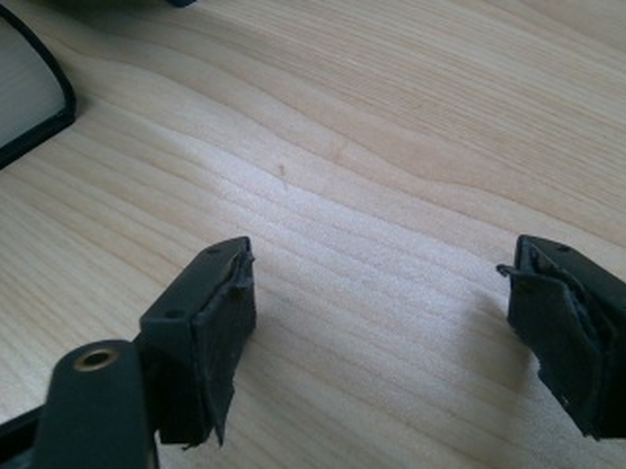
1. camera to the counter near (403, 147) distance pls
Use centimetres. Digits only.
13
2. the depth at pixel (182, 141)? Use centimetres. Digits only.
14
3. Where along the depth axis is pixel (407, 153), counting from the camera? Use centimetres. Digits only.
13
4. Is the gap between the camera and pixel (405, 200) smaller than 20 cm? Return a boolean.
True
5. Can you tell how far pixel (323, 42) is from the camera? Use centimetres. Digits only.
16
